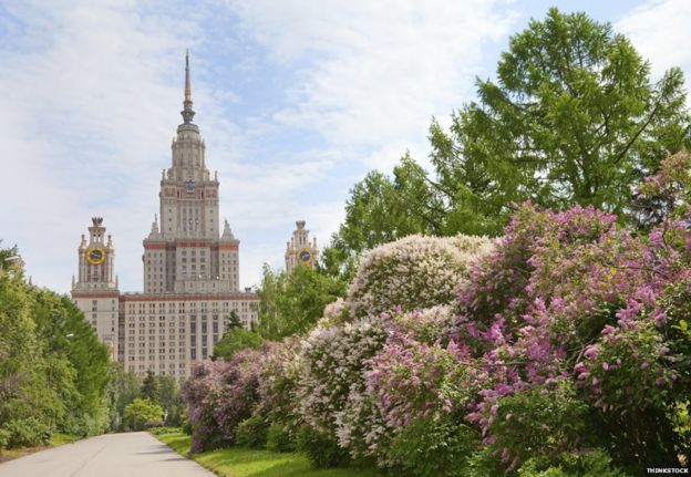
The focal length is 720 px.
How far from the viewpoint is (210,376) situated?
1273 inches

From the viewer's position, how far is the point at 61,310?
5338 cm

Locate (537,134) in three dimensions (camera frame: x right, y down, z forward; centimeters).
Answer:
(535, -290, 2000)

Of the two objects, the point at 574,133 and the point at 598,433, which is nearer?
the point at 598,433

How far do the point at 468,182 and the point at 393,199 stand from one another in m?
2.78

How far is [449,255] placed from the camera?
13.7 metres

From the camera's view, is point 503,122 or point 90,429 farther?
point 90,429

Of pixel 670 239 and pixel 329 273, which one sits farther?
pixel 329 273

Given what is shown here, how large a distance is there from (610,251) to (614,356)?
2130 mm

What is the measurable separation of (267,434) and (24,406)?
12.7 metres

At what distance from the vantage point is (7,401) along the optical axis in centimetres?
2934

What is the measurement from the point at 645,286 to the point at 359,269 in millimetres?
7850

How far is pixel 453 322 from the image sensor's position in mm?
10500

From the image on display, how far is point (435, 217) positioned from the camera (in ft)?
88.6

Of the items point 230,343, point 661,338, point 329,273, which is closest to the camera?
point 661,338

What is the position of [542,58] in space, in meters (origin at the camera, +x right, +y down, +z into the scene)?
(6.21, -5.70, 22.67)

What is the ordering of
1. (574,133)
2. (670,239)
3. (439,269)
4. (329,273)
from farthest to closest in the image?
(329,273) → (574,133) → (439,269) → (670,239)

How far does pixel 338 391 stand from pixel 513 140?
487 inches

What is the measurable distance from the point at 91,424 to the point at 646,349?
2706 inches

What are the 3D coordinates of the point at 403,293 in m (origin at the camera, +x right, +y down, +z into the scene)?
(1.09, 1.04, 13.46)

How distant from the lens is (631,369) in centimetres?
630

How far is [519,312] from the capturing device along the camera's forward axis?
971cm

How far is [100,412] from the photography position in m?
76.3
